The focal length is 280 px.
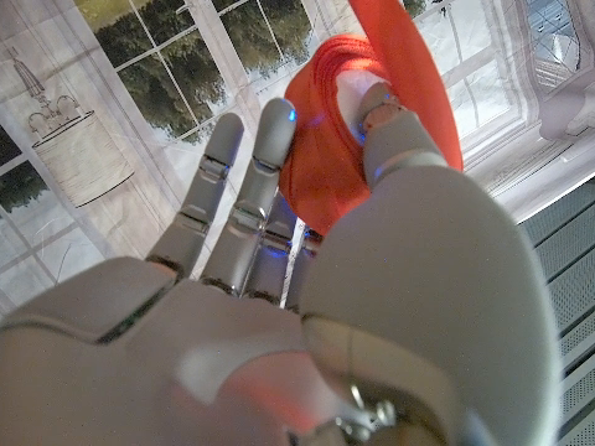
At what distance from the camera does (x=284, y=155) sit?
118 mm

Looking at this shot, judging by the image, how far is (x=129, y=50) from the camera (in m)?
0.45

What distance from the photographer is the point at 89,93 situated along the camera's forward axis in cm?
44.5

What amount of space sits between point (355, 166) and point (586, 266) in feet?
6.18

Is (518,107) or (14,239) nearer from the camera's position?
(14,239)

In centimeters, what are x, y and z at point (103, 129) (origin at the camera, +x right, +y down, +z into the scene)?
(-33.0, -14.6, 45.8)

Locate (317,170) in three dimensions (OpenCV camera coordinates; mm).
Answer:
(8, -20, 114)

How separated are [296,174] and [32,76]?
1.795 feet

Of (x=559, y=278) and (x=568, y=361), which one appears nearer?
(x=568, y=361)

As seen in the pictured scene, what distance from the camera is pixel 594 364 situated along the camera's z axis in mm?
1066

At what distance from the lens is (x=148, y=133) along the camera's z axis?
479mm

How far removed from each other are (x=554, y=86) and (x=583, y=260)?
1171mm

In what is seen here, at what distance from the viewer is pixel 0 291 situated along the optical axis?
1.510 feet

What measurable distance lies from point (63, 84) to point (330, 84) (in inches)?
20.82

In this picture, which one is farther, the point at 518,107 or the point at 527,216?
the point at 527,216

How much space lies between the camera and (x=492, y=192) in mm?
692

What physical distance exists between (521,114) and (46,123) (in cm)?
97.0

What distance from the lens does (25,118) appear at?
42.7 cm

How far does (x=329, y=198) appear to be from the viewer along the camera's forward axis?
115 millimetres

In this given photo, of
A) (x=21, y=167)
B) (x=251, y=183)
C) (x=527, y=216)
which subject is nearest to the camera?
(x=251, y=183)

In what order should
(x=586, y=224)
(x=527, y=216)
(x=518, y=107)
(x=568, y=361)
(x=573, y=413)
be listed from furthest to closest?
(x=586, y=224), (x=568, y=361), (x=573, y=413), (x=527, y=216), (x=518, y=107)

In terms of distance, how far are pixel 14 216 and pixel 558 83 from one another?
1167mm

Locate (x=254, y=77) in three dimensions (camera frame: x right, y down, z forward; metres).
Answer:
(-0.080, -0.247, 0.512)
